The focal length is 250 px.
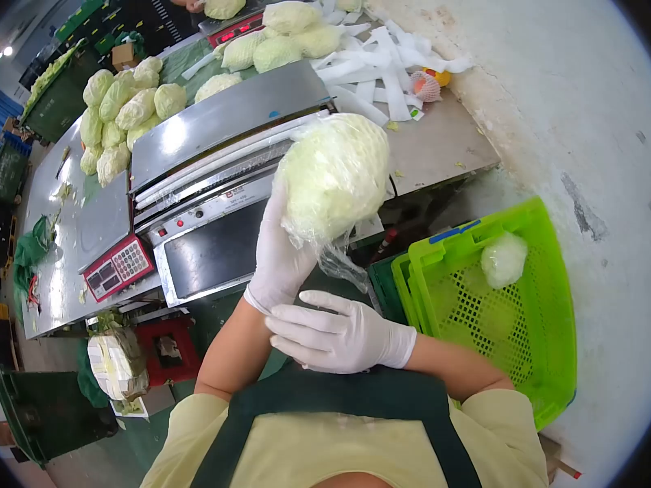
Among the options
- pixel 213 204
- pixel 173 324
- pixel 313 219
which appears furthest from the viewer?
pixel 173 324

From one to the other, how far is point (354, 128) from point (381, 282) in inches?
23.26

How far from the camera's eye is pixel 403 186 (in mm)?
575

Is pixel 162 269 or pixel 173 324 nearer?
pixel 162 269

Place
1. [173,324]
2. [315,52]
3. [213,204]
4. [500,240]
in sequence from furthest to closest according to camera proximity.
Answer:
1. [173,324]
2. [315,52]
3. [500,240]
4. [213,204]

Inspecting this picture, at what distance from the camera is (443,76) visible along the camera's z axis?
56.2 cm

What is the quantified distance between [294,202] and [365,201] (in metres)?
0.08

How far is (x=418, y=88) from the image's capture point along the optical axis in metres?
0.58

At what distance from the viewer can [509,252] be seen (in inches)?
20.07

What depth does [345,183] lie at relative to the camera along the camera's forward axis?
9.40 inches

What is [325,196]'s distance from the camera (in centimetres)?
25.2

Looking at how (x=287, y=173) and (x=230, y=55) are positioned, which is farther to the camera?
(x=230, y=55)

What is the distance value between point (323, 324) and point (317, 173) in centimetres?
15.0

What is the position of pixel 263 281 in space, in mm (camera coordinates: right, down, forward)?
(-72, 44, 284)

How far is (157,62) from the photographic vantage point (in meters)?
0.75

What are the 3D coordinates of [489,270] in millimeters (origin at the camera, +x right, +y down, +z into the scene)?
(421, 69, 539)

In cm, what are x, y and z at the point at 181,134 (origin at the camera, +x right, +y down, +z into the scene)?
(-32.5, -24.8, 45.9)

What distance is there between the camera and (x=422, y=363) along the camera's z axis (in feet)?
0.89

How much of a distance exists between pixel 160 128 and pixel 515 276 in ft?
3.26

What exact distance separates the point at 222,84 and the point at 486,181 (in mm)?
913

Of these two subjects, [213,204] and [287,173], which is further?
[213,204]

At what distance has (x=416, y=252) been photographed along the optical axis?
458 mm

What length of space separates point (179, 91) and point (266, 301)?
0.78 meters
